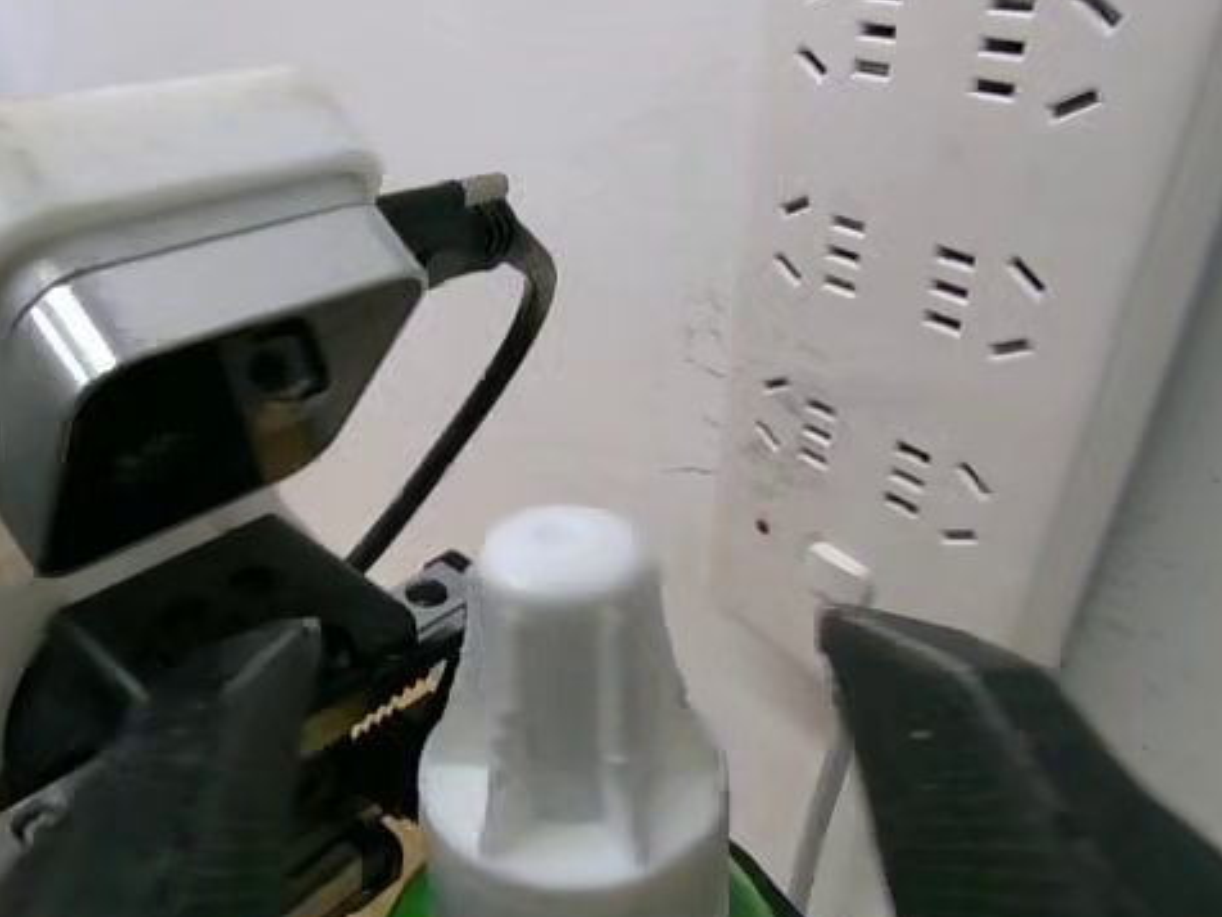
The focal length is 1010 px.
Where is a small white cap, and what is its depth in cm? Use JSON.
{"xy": [573, 774], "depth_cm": 8.4}
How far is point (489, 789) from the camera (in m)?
0.087
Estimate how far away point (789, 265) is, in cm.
22.1
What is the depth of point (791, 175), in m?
0.210
